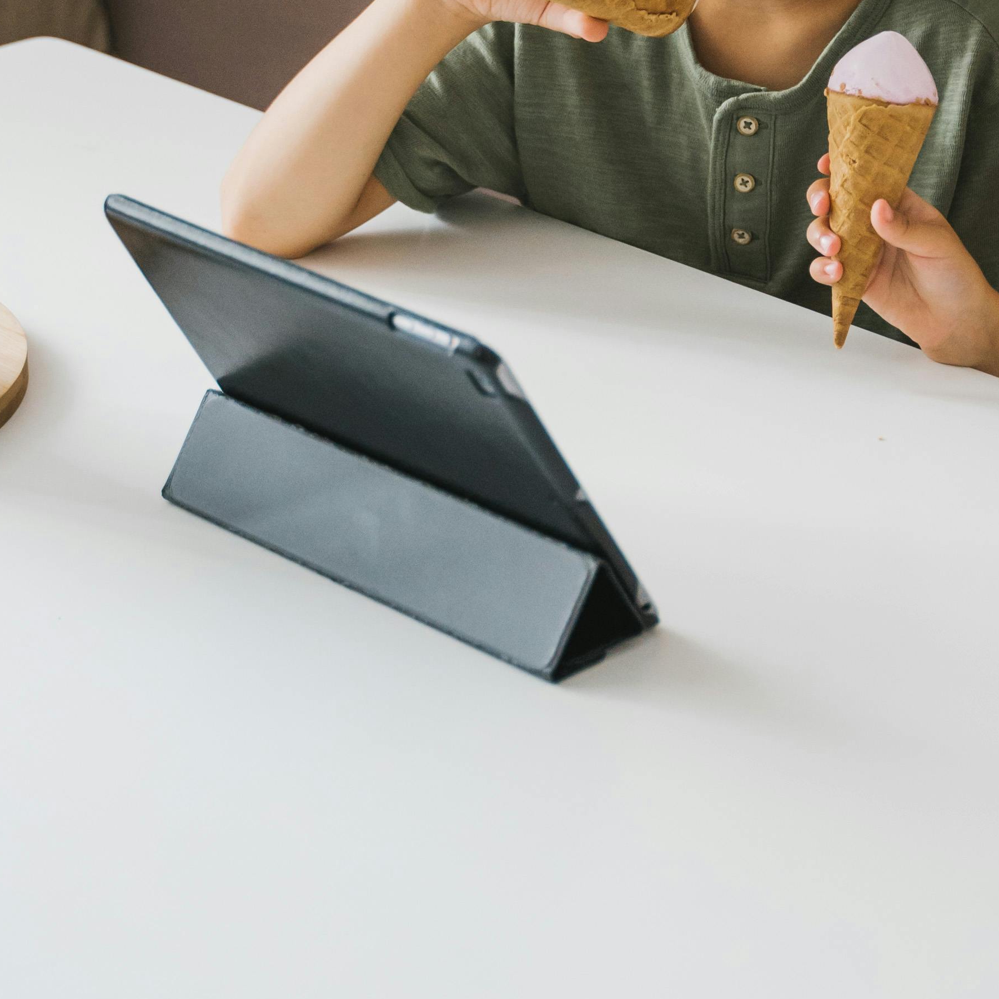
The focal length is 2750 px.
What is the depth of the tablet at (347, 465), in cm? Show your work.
Edge pixels: (105, 202), (655, 621)
Actual size ≈ 29.4 cm
Apparent size = √((655 − 105)² + (621 − 202)²) = 691 px
Depth = focal length × actual size / apparent size = 2750 × 29.4 / 691 = 117.0 cm
